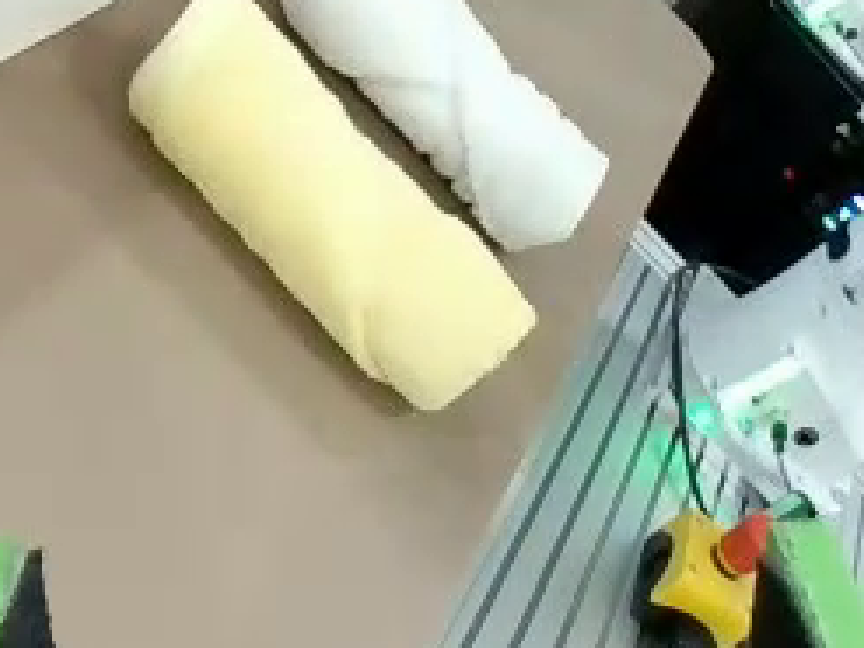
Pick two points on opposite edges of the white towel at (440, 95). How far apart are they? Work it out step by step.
Physical size ≈ 7.2 cm
Edges: (404, 131), (495, 43)
Size in the image = sqrt((495 - 404)^2 + (131 - 43)^2) = 127 px
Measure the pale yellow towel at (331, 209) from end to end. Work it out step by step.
Physical size ≈ 20.7 cm
Edges: (166, 36), (487, 373)
Size in the image = sqrt((487 - 166)^2 + (373 - 36)^2) = 465 px
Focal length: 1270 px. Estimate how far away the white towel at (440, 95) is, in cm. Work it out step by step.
Distance = focal length * physical size / size in the image = 1270 * 7.2 / 127 = 72.0 cm
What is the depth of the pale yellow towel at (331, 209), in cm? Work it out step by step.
Distance = focal length * physical size / size in the image = 1270 * 20.7 / 465 = 56.5 cm
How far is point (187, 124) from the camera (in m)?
0.562
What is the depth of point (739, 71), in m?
2.133
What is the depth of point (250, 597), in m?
0.476
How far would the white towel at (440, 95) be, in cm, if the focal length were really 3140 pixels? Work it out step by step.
Distance = focal length * physical size / size in the image = 3140 * 7.2 / 127 = 178.0 cm
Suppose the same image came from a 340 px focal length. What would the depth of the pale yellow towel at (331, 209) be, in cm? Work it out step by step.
Distance = focal length * physical size / size in the image = 340 * 20.7 / 465 = 15.1 cm
